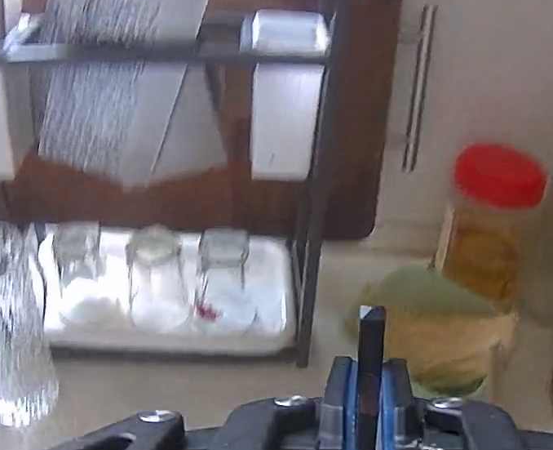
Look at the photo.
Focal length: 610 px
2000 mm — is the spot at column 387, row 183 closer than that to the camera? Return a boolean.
True
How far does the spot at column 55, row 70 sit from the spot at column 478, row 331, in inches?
I'd say 15.5 in.
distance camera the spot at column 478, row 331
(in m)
It's 0.494 m away.
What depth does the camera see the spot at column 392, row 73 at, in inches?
Somewhere near 20.7 in.
